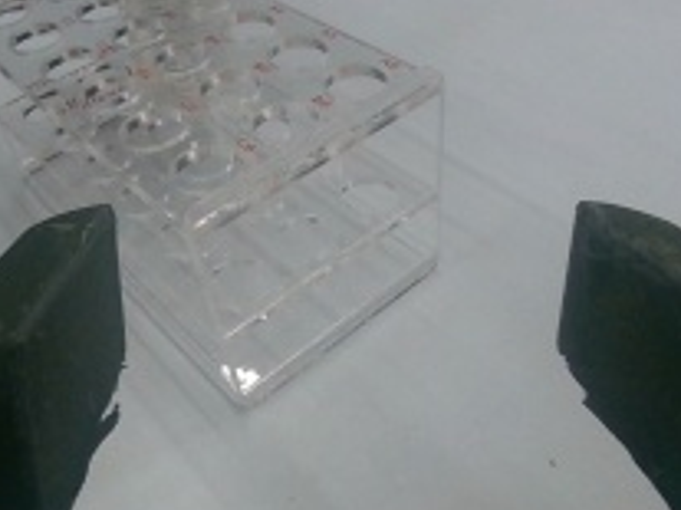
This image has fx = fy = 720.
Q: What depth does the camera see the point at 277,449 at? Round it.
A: 0.19 m
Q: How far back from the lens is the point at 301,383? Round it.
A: 0.21 m
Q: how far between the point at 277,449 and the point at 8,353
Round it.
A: 0.13 m
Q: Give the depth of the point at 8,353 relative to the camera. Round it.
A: 0.07 m
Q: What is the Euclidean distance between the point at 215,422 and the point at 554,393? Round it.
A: 0.09 m
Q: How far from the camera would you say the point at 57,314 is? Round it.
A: 0.08 m
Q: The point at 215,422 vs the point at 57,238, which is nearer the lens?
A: the point at 57,238
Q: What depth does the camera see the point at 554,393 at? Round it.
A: 0.20 m
